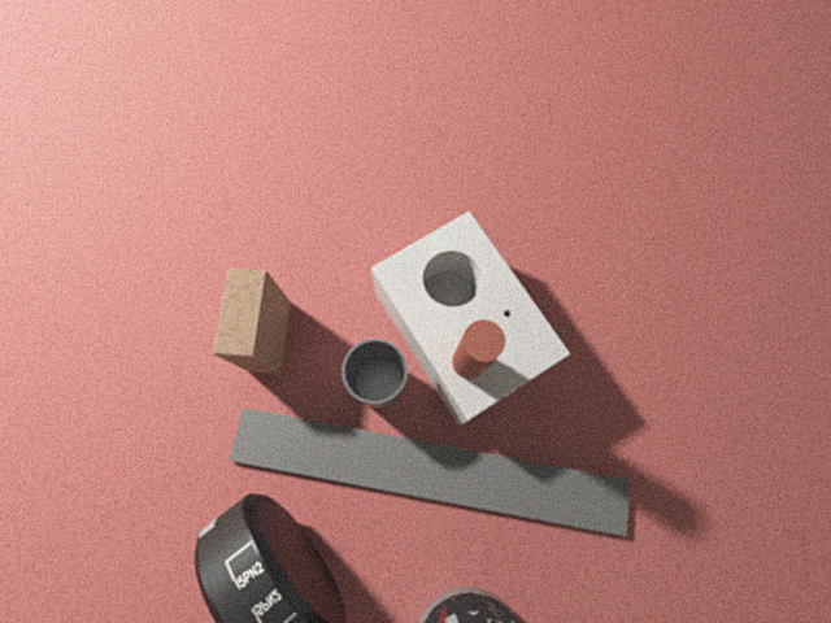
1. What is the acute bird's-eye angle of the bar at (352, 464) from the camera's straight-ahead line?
84°
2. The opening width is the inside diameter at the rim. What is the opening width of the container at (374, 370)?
3.3 cm
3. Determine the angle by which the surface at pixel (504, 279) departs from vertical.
90°
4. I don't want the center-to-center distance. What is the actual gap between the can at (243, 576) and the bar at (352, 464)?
2.1 cm
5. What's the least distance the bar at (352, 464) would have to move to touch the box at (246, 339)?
2.3 cm
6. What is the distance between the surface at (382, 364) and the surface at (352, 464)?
6.4 cm
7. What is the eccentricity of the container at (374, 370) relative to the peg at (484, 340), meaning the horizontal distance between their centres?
5.2 cm
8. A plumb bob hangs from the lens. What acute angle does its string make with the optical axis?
15°
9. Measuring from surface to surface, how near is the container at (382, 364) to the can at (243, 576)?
7.1 cm
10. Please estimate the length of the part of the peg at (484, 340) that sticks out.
5.8 cm
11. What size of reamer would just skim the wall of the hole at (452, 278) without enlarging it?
3.4 cm
